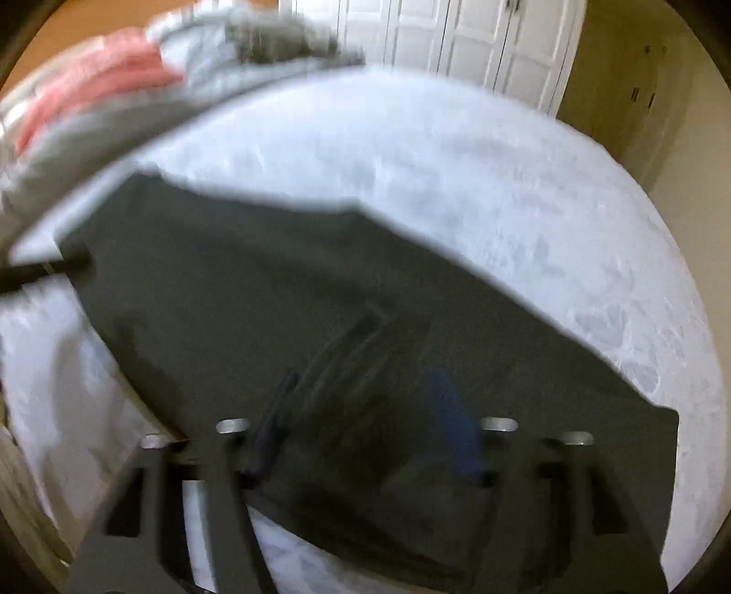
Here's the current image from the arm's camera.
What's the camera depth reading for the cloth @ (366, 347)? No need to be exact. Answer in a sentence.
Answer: I'd estimate 17 cm.
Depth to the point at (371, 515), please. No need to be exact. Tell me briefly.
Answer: Roughly 11 cm from the viewpoint.
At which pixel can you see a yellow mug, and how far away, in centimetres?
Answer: I don't see any yellow mug in this image.
